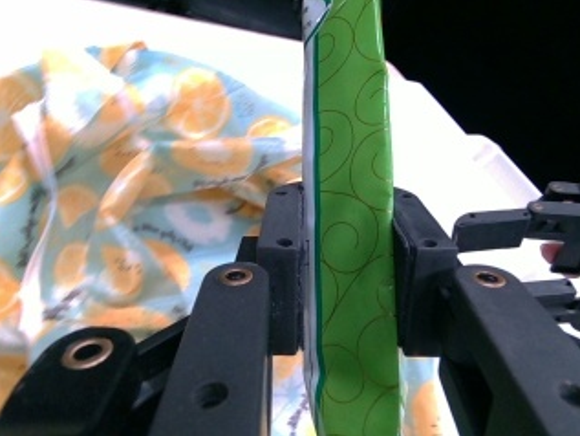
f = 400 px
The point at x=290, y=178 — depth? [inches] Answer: Looks like 10.9 in.
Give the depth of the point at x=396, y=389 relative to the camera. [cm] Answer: It's roughly 9.0 cm from the lens.
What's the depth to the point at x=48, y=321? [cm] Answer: 15.9 cm.
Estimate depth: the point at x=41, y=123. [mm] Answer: That's 183 mm.
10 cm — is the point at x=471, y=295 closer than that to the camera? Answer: yes
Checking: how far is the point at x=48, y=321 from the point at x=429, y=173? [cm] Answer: Roughly 42.6 cm.
